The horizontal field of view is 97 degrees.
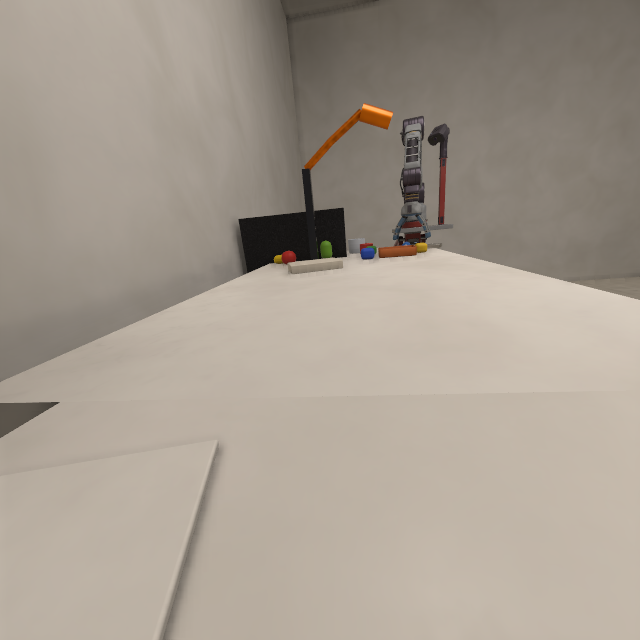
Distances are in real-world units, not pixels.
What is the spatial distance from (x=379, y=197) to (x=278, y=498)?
3.661 metres

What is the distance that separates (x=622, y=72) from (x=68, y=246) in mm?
4741

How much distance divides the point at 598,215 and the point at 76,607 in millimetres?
4656

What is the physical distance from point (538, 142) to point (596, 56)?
2.676 feet

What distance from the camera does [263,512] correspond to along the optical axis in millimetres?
142

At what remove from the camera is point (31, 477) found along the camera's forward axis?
172 mm

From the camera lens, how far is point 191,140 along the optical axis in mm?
1033

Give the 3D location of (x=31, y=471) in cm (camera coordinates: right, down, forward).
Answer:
(-18.0, 9.5, 17.7)

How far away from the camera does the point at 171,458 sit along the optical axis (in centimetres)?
17.6

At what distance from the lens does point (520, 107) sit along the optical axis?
9.734ft

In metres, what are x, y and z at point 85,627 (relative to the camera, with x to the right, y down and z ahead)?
(-0.083, 0.109, 0.100)

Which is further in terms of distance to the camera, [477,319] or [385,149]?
[385,149]

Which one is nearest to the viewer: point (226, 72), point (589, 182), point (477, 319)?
point (477, 319)

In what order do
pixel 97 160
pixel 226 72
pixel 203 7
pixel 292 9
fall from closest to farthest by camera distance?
pixel 97 160 → pixel 203 7 → pixel 226 72 → pixel 292 9

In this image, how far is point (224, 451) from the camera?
0.186 metres

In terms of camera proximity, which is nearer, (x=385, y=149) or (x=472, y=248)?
(x=385, y=149)

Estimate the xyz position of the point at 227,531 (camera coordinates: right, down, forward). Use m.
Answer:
(-0.044, 0.101, 0.135)

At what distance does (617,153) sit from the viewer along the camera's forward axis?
2.999 m

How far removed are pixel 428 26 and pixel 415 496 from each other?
4204 millimetres

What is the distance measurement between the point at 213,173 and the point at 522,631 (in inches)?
55.29

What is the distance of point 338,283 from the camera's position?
2.348 ft

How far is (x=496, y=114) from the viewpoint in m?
3.008

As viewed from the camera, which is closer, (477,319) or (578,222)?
(477,319)
